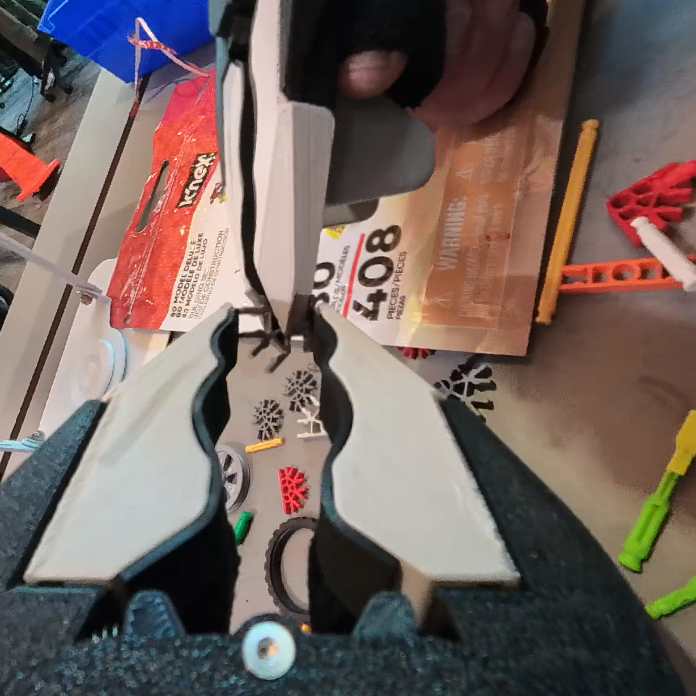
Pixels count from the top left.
<question>Which is at a greater distance from the camera, the surface at column 118, row 184 or the surface at column 292, row 403?</question>
<answer>The surface at column 118, row 184</answer>
<question>Need to know the nearer one: the surface at column 578, row 99 or the surface at column 34, row 398.</question>
<answer>The surface at column 578, row 99</answer>
<question>Depth-wise, the surface at column 439, row 481 or the surface at column 103, row 281: which comes first?</question>
<answer>The surface at column 439, row 481</answer>
<question>Please report the distance between the lens and the surface at column 433, row 394. In mm, please.</question>
<answer>Around 100 millimeters</answer>
<question>Distance, the surface at column 433, row 394 to the surface at column 578, row 99 (mm)?</question>
<answer>Around 180 millimeters</answer>
<question>dist the surface at column 439, row 481 to the surface at column 103, row 281 (mm)?</question>
<answer>Around 416 millimeters</answer>
